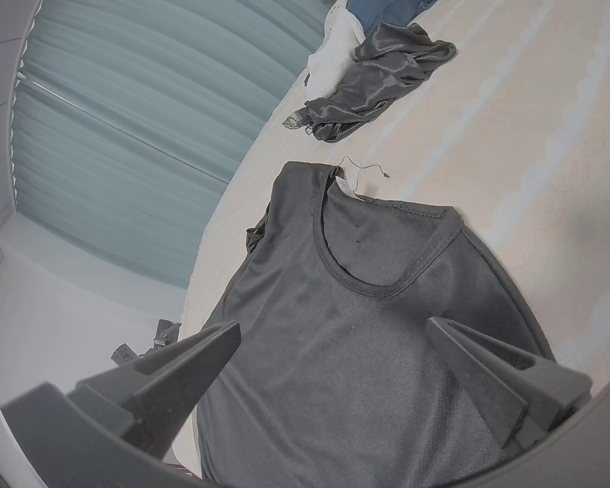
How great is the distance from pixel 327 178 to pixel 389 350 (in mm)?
188

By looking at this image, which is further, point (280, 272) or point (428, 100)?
point (280, 272)

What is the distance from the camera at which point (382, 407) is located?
0.353 ft

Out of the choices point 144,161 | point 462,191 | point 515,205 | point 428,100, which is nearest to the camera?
point 515,205

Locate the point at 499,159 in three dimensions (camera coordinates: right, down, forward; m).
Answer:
(0.126, -0.052, 0.092)

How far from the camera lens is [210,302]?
56.6cm

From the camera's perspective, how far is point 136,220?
67.06 inches

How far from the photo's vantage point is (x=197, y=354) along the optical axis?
0.07 meters

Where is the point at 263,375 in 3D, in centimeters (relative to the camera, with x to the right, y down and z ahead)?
(-5.2, 15.6, 22.7)

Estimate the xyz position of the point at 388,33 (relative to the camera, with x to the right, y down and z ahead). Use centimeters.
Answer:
(9.3, -24.5, 15.5)

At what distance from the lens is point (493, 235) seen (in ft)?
0.30

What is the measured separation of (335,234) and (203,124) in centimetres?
160.1

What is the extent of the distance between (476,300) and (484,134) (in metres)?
0.12

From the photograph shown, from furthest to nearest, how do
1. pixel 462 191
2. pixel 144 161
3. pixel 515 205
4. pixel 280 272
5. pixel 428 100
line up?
1. pixel 144 161
2. pixel 280 272
3. pixel 428 100
4. pixel 462 191
5. pixel 515 205

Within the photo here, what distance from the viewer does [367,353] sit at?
0.432 ft

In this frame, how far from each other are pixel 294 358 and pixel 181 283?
2.72 m

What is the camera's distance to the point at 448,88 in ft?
0.45

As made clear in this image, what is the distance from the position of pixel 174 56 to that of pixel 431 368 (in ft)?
5.96

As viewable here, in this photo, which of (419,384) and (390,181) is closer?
(419,384)

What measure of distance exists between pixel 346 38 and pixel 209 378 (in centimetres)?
39.4

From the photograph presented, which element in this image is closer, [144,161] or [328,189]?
[328,189]

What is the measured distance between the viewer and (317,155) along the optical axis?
12.49 inches

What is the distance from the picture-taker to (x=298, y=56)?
3.542ft
